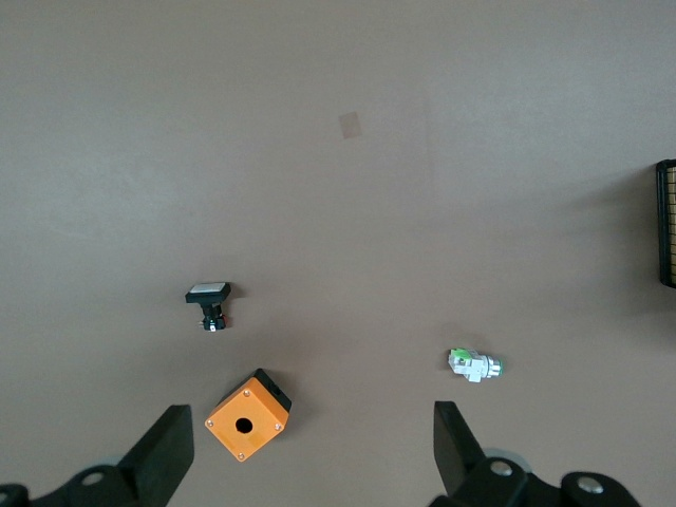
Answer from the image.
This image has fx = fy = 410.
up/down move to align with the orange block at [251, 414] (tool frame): 15.7 centimeters down
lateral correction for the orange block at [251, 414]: left
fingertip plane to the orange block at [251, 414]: 32.1 centimeters
